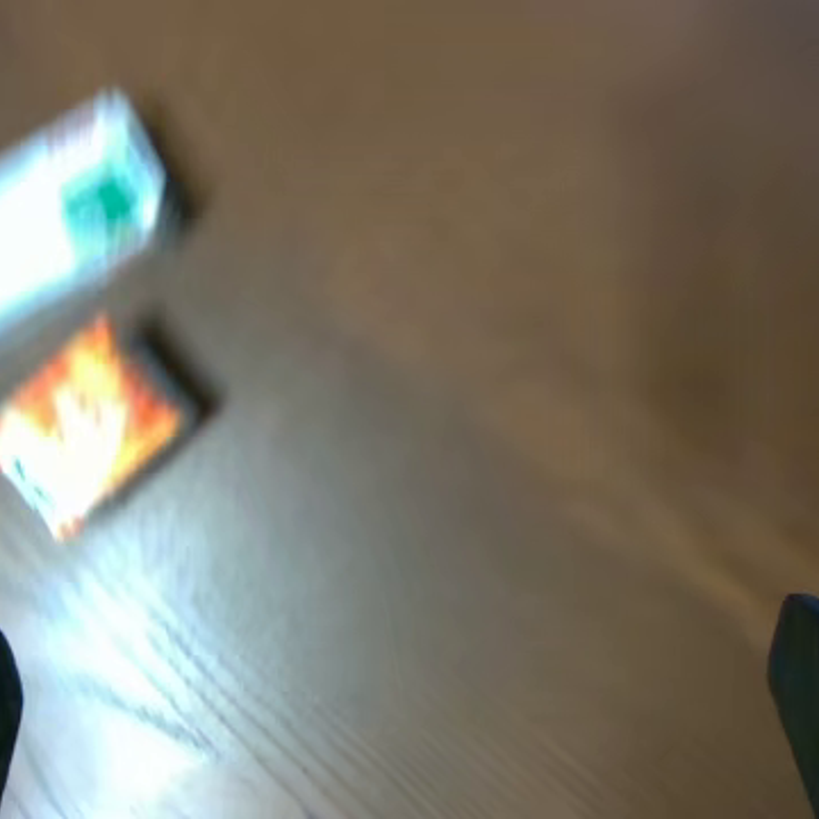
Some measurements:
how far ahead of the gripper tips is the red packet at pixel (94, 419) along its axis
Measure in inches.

7.3 in

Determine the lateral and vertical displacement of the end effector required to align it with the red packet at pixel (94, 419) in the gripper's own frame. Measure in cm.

Left by 11.1 cm and down by 5.2 cm

